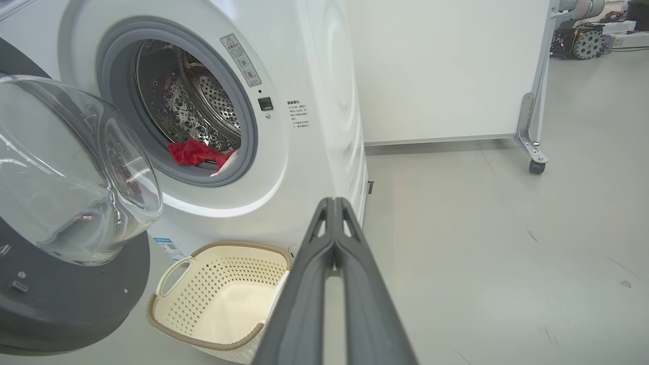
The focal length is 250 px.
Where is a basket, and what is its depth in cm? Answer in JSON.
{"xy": [213, 311], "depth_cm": 62.0}
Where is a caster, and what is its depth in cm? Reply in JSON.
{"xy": [537, 168], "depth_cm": 77.8}
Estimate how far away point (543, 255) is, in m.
0.567
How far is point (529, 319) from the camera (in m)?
0.468
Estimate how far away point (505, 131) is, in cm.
87.3
